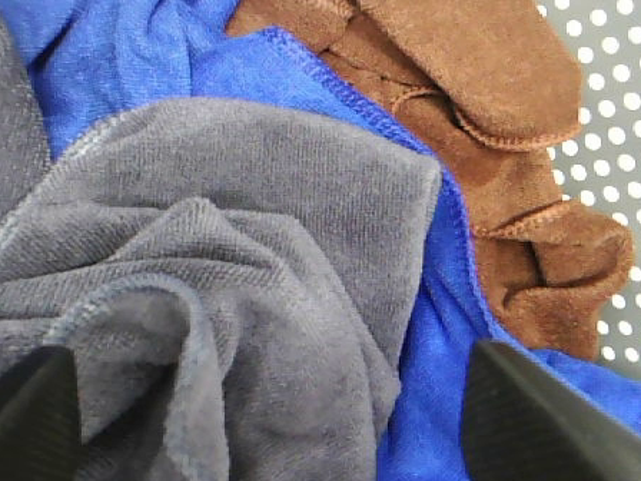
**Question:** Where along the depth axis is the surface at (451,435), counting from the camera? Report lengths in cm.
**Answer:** 24.6 cm

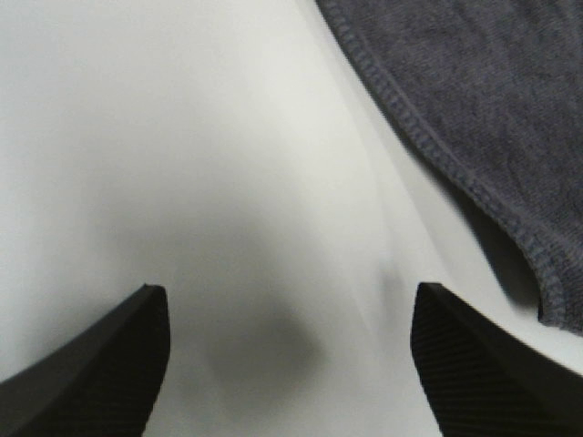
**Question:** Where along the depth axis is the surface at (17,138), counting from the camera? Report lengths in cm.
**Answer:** 13.3 cm

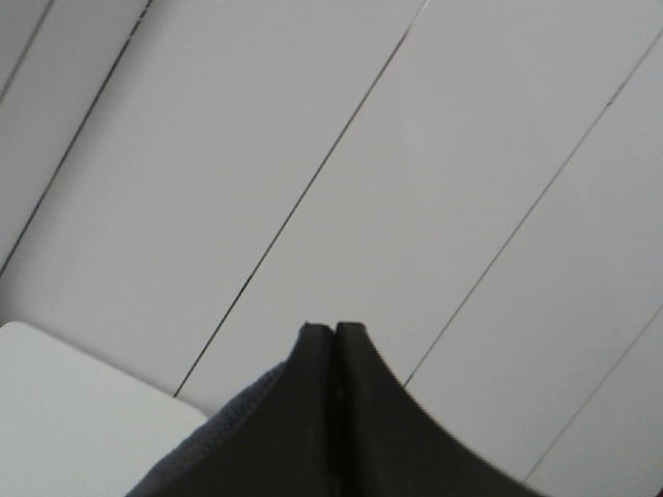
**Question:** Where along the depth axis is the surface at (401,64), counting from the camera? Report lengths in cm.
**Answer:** 89.6 cm

